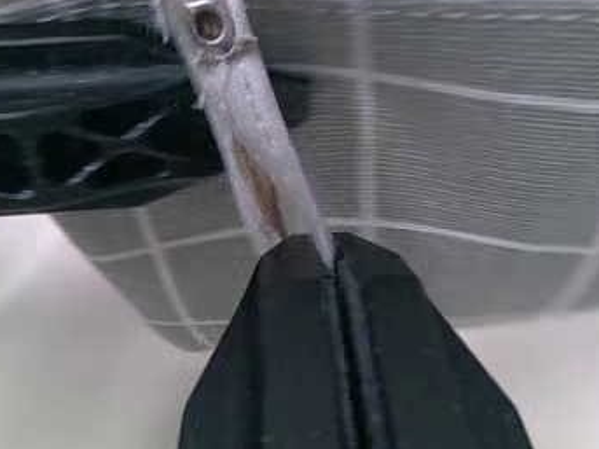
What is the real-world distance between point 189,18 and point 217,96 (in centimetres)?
1.0

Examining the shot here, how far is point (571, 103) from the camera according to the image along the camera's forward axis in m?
0.106

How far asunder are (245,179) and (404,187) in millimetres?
37

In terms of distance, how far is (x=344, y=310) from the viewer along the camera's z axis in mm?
77

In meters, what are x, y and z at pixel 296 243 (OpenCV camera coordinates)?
(-0.001, 0.002, 0.091)

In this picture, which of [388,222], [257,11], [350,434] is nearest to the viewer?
[350,434]

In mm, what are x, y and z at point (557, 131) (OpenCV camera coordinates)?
(40, -15, 111)

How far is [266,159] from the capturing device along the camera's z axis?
9.0 cm

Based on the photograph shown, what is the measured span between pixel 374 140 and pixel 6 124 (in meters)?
0.056

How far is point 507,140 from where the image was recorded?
11.1cm

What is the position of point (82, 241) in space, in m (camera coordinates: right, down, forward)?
(-0.041, 0.003, 0.130)

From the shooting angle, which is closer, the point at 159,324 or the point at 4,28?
the point at 4,28

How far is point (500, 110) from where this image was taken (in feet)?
0.349

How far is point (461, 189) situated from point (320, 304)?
0.053 m

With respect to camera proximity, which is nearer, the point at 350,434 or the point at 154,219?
the point at 350,434

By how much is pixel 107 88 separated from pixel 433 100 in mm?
48

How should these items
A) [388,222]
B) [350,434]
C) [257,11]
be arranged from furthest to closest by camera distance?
[388,222] → [257,11] → [350,434]

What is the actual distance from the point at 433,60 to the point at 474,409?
5.2 centimetres

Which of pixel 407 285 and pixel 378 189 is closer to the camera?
pixel 407 285

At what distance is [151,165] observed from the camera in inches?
3.92

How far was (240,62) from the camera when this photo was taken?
0.086 meters

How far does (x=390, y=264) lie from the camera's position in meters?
0.085

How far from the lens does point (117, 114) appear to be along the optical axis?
0.306ft
